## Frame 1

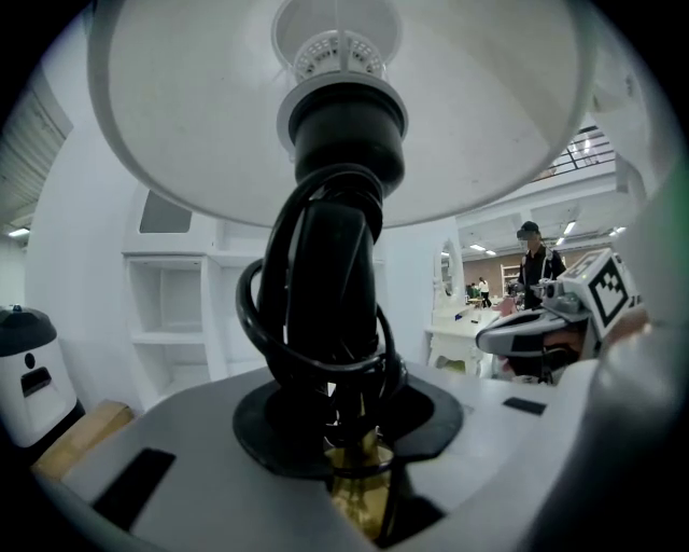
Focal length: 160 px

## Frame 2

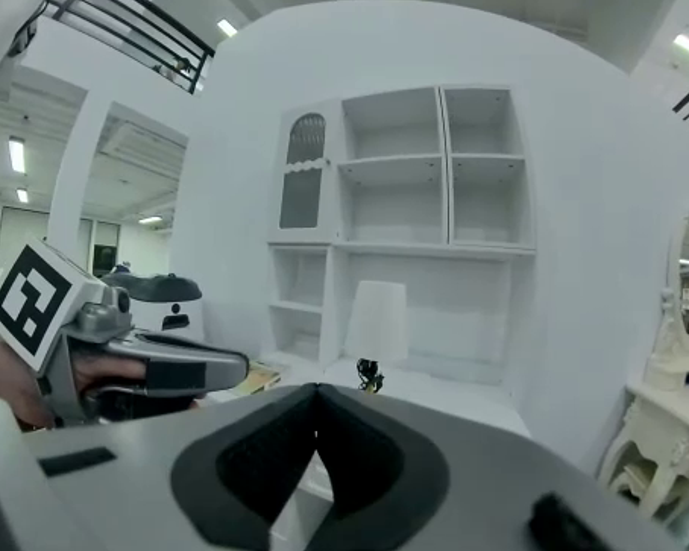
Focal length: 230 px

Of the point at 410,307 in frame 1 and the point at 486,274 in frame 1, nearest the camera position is the point at 410,307 in frame 1.
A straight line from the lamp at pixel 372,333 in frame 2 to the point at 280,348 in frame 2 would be 0.7 meters long.
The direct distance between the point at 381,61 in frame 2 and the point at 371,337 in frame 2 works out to 1.5 meters.
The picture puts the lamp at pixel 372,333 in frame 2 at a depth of 0.5 meters.
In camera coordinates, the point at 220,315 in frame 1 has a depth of 0.6 meters.
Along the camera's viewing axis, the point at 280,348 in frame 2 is 1.1 meters out.
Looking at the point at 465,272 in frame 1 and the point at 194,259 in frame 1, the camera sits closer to the point at 194,259 in frame 1.
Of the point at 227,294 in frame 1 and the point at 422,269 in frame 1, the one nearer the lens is the point at 227,294 in frame 1.
